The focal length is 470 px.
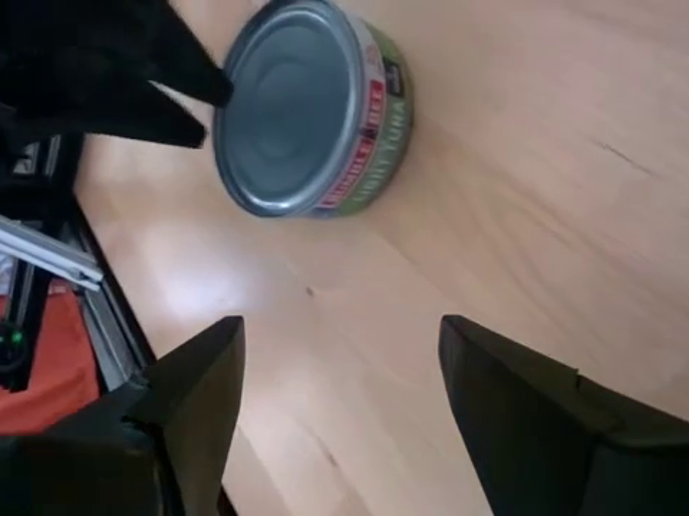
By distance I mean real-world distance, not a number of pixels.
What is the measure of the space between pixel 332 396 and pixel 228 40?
19.8cm

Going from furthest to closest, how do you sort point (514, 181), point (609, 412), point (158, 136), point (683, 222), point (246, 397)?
point (246, 397) > point (158, 136) > point (514, 181) > point (683, 222) > point (609, 412)

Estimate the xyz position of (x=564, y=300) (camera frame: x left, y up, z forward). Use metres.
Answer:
(-0.067, -0.013, 0.149)

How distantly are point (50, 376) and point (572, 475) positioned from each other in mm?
2286

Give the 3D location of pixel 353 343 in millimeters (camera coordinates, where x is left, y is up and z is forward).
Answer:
(-4, -37, 205)

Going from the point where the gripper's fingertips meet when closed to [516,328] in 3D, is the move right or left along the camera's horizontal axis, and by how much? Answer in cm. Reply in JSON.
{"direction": "right", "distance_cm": 5.6}

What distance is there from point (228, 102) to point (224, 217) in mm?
87

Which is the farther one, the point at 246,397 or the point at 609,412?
the point at 246,397

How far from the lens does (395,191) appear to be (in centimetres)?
18.8

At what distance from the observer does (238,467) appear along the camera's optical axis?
26.2 centimetres

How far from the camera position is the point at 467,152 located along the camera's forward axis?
16.9 cm

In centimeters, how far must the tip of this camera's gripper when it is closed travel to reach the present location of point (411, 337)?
8.1

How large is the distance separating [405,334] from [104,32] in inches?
6.17

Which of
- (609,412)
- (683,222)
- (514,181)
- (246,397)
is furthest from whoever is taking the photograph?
(246,397)

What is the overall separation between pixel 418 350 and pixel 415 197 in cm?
5.9

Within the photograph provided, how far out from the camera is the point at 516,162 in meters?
0.158

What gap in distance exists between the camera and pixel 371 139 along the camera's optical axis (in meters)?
0.161

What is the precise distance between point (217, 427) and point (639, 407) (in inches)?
2.54

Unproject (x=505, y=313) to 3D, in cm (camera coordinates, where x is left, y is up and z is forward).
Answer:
(-5.3, -1.8, 16.1)

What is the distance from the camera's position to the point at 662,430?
0.203ft

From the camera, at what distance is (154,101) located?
19.2 cm

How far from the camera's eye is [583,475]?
0.066 meters

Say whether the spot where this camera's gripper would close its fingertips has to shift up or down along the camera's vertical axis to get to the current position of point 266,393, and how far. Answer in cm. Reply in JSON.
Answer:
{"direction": "down", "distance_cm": 5.3}

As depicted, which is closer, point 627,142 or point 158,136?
point 627,142

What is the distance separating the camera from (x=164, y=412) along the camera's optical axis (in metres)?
0.061

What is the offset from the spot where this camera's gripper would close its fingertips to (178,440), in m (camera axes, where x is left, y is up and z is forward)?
(0.023, -0.007, -0.047)

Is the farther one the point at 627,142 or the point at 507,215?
the point at 507,215
